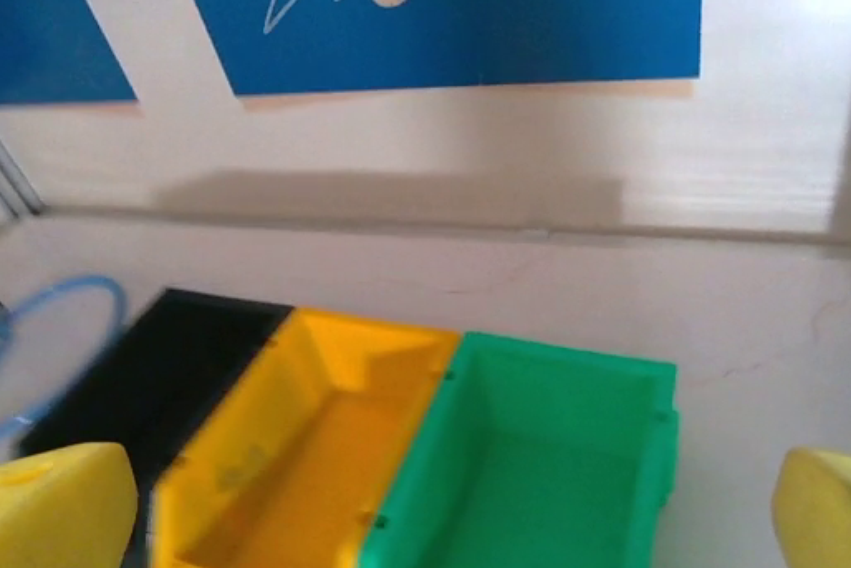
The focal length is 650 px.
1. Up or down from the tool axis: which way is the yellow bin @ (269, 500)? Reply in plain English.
To aim directly at the yellow bin @ (269, 500), the end effector must shift, in its own frame, down.
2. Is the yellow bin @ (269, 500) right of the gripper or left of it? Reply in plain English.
The lateral correction needed for the yellow bin @ (269, 500) is to the left.
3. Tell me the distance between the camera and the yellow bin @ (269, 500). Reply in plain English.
Along the camera's viewing axis, the yellow bin @ (269, 500) is 0.401 meters out.
